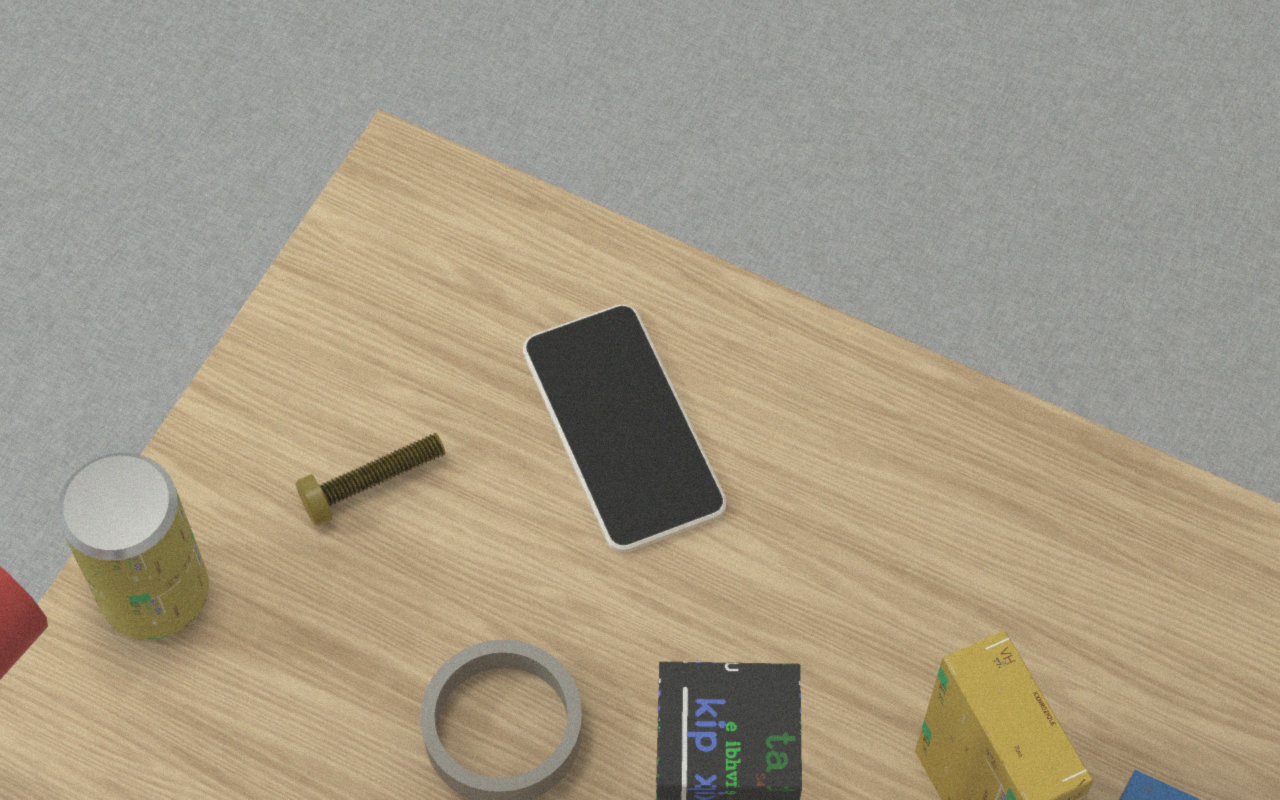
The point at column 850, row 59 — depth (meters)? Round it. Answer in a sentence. Looking through the camera, the point at column 850, row 59 is about 2.8 meters away.
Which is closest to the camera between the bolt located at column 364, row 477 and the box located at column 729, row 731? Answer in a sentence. Of the two, the bolt located at column 364, row 477 and the box located at column 729, row 731, the one nearest the camera is the box.
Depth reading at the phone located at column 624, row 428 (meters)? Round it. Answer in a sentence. The phone located at column 624, row 428 has a depth from the camera of 1.5 meters.
